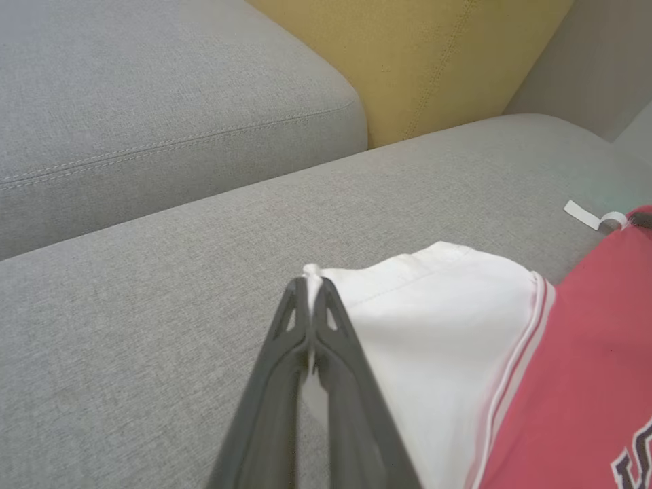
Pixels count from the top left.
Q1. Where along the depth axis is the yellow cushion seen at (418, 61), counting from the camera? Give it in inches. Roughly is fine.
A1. Maybe 19 inches.

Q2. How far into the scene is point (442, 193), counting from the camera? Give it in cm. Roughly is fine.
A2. 30 centimeters or so.

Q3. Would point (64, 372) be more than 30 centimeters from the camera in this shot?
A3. No.

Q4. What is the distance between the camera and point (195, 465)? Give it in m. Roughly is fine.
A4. Maybe 0.13 meters.

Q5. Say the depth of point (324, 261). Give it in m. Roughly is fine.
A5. That's 0.22 meters.

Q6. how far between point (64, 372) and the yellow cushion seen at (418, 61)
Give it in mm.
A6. Straight line: 533 millimeters.

